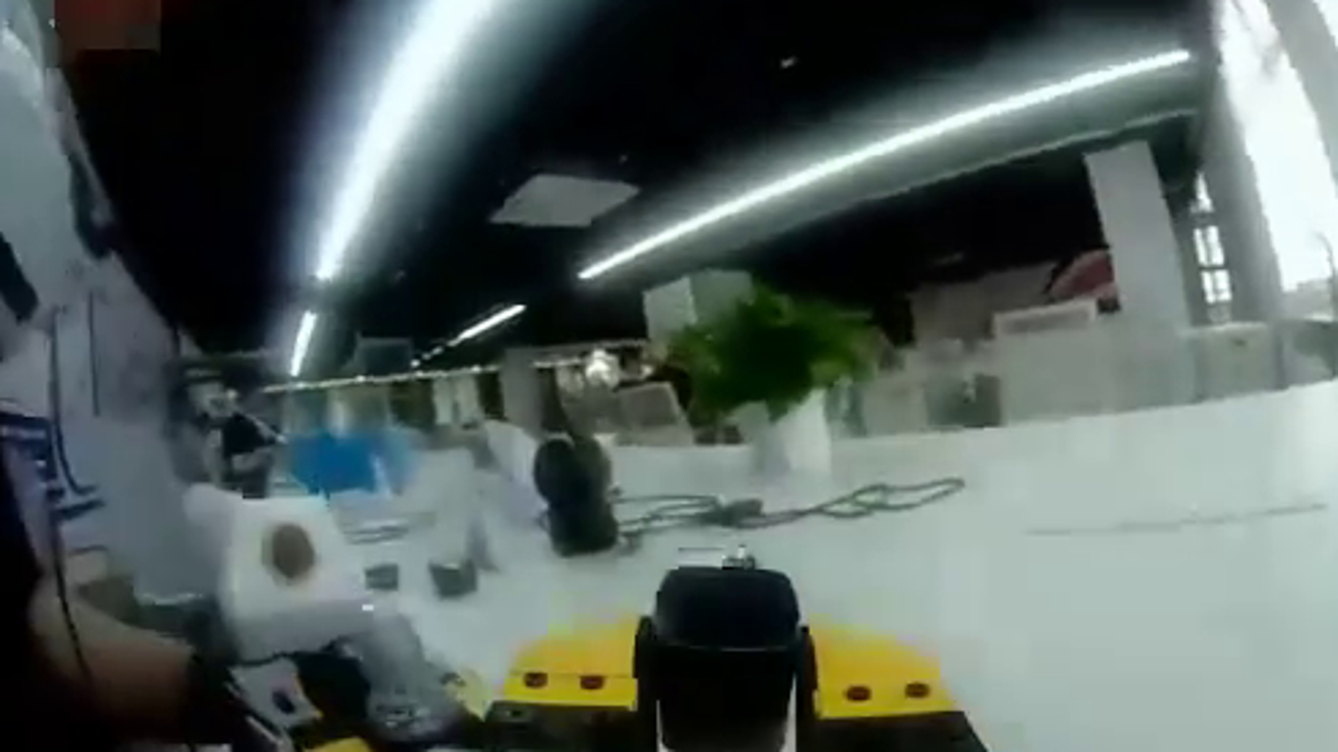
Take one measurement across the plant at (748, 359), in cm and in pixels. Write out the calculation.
Real span ≈ 28.1 cm
Edge pixels: (692, 388), (848, 310)
Span in the image = √((848 − 692)² + (388 − 310)²) = 174 px
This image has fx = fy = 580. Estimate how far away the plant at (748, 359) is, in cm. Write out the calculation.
Depth = focal length × real span ÷ span in the image = 580 × 28.1 ÷ 174 = 93.7 cm
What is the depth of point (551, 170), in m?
3.51
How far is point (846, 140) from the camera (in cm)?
388.8
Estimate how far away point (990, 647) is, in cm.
27.4
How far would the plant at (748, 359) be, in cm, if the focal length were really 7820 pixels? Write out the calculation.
Depth = focal length × real span ÷ span in the image = 7820 × 28.1 ÷ 174 = 1262.9 cm
